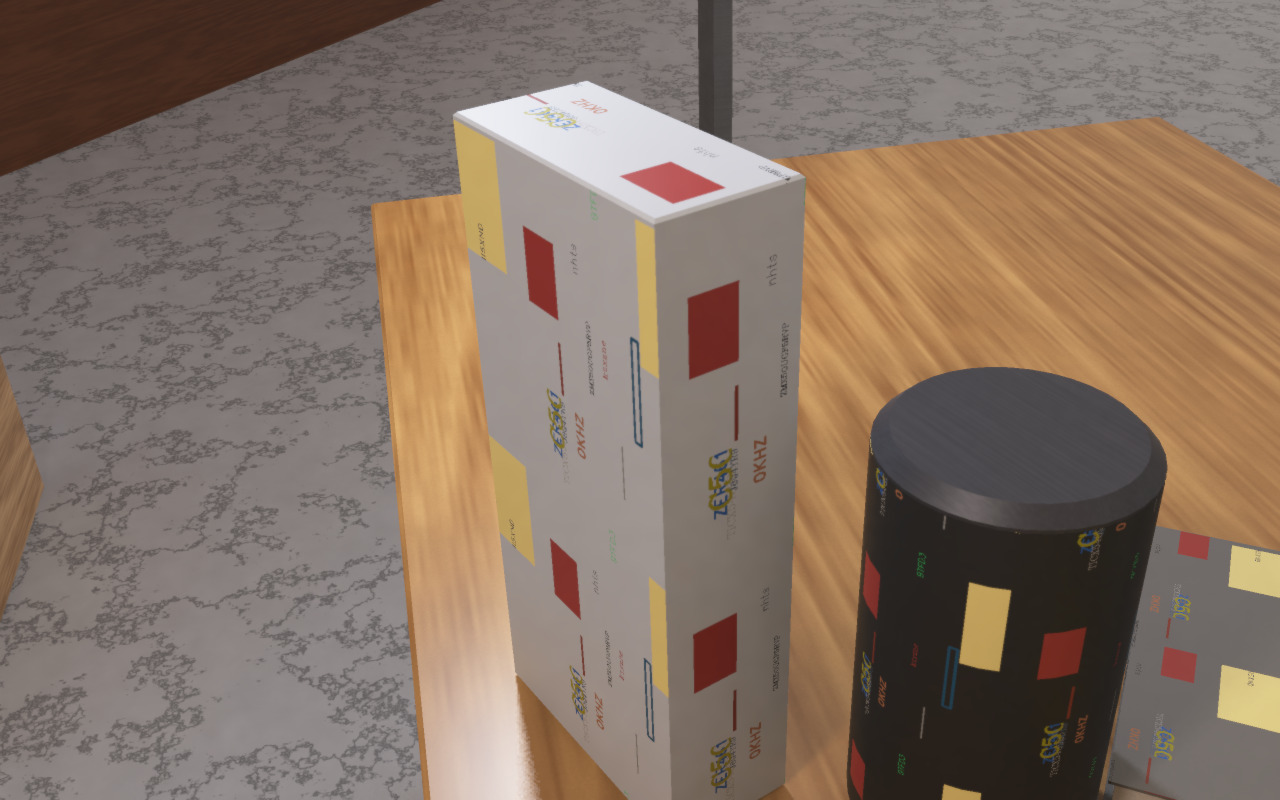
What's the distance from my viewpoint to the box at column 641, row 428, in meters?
~0.285 metres
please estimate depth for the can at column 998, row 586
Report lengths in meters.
~0.279 metres
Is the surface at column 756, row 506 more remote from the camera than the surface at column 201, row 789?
nope
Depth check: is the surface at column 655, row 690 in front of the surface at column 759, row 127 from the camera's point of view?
yep
